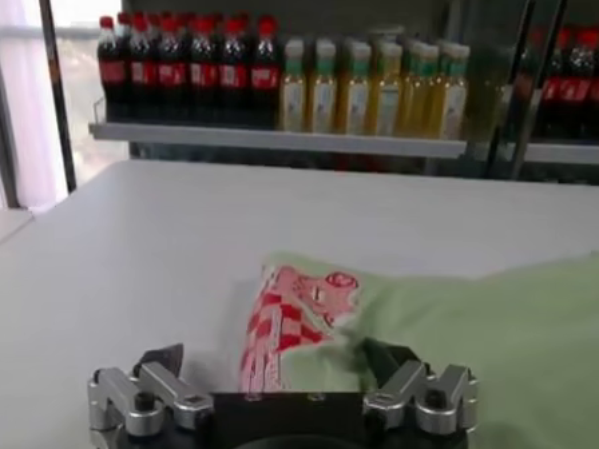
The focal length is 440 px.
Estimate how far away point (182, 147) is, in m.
1.29
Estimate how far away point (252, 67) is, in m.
1.01
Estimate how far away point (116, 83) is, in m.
1.04
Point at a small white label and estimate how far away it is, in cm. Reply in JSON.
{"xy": [455, 92], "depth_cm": 98.5}
